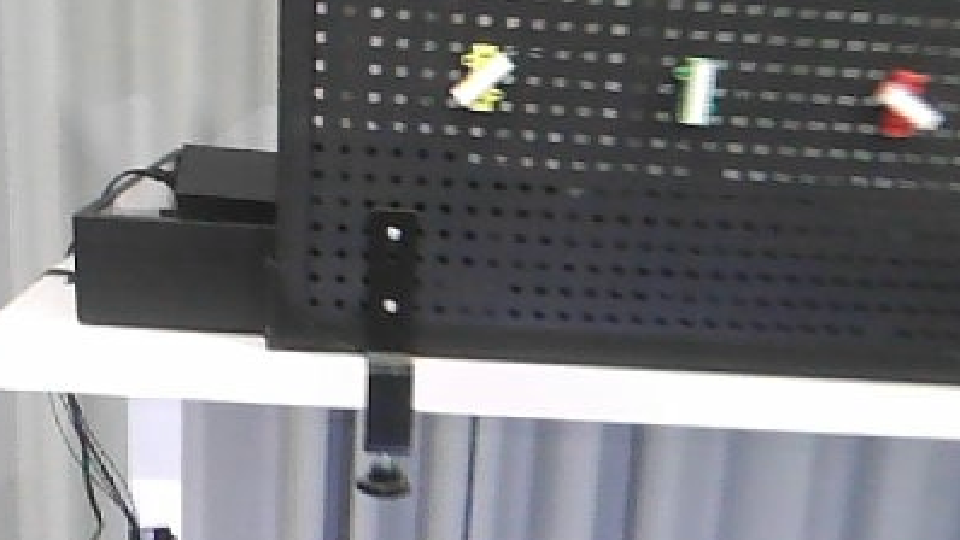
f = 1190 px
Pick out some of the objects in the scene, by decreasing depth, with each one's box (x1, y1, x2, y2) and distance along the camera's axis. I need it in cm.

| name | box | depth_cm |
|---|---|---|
| black box | [72, 145, 275, 333] | 76.2 |
| black clamp | [357, 210, 420, 499] | 72.7 |
| red and white clip | [873, 70, 946, 140] | 70.5 |
| yellow and white clip | [449, 43, 516, 113] | 68.9 |

